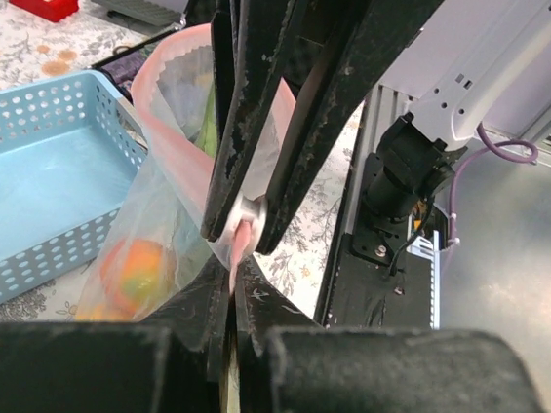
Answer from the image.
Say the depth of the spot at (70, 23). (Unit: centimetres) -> 68.9 centimetres
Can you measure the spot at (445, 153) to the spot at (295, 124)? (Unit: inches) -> 16.0 inches
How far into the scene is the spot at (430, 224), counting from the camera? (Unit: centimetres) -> 60.9 centimetres
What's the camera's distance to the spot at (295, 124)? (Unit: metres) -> 0.102 metres
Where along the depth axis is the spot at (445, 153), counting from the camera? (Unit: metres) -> 0.465 metres
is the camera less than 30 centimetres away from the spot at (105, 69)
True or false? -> false
